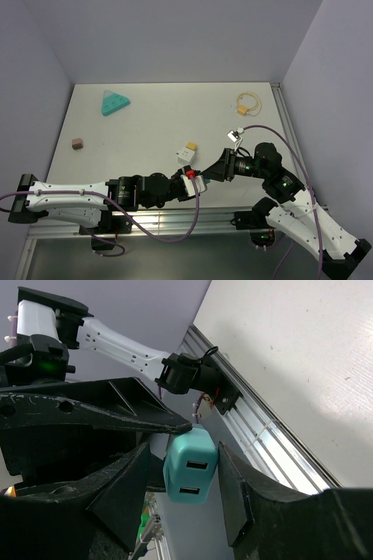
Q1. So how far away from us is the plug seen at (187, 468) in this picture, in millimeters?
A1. 133

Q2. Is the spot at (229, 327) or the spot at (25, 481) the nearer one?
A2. spot at (25, 481)

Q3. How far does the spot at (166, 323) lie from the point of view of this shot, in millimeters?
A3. 751

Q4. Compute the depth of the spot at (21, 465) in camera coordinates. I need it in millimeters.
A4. 163

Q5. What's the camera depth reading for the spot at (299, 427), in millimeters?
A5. 366

